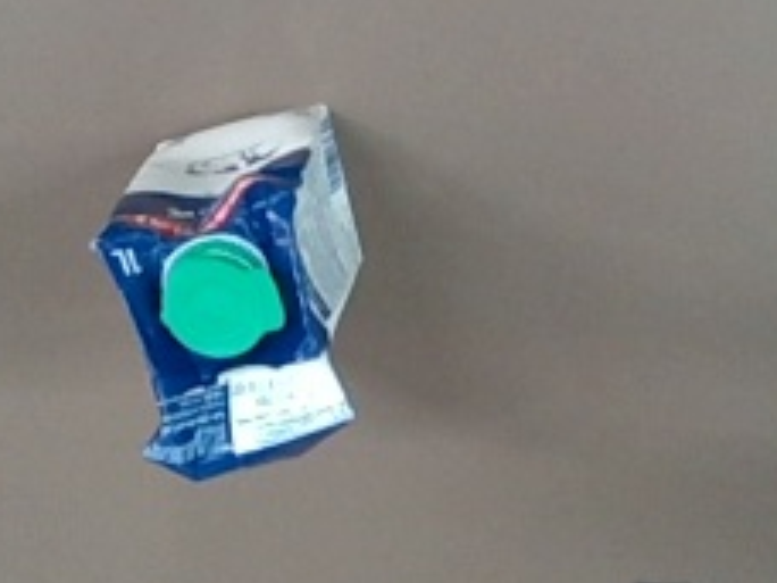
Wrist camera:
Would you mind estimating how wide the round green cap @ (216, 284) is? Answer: 3.4 centimeters
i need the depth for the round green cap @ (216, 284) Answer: 36.4 centimeters
